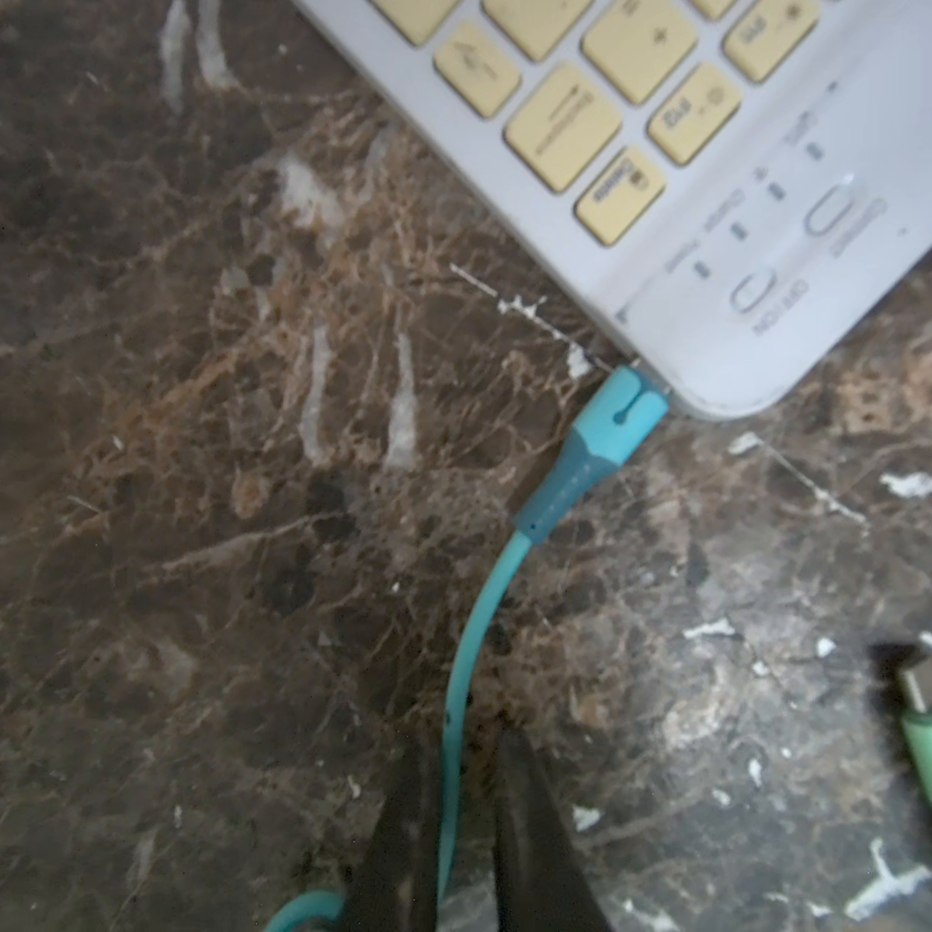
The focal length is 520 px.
Measured from the fingertips, the keyboard at (727, 160) is 0.107m away.
